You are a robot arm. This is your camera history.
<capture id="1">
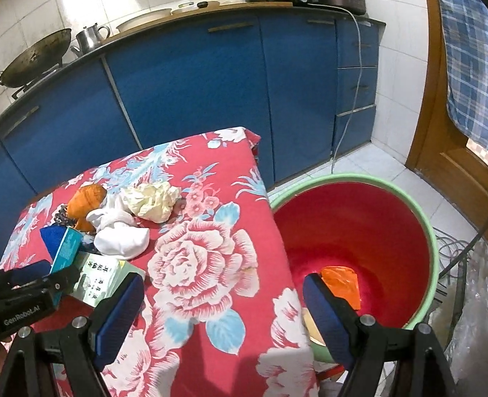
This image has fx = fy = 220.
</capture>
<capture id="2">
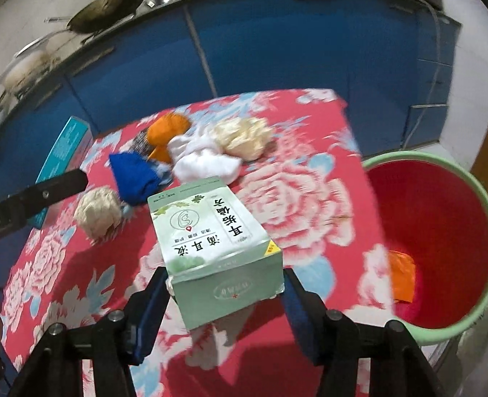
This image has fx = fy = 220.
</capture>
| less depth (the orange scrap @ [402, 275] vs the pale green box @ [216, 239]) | pale green box |
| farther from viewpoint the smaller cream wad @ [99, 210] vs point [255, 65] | point [255, 65] |
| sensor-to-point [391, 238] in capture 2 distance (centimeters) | 37.0 |
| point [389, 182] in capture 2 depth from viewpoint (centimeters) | 28.5 |
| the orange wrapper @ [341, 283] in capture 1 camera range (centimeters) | 39.9 |
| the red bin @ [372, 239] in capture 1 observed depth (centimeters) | 33.6 |
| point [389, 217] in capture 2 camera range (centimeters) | 34.1 |
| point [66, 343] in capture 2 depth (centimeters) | 4.7 |
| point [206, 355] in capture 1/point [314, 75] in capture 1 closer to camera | point [206, 355] in capture 1 |
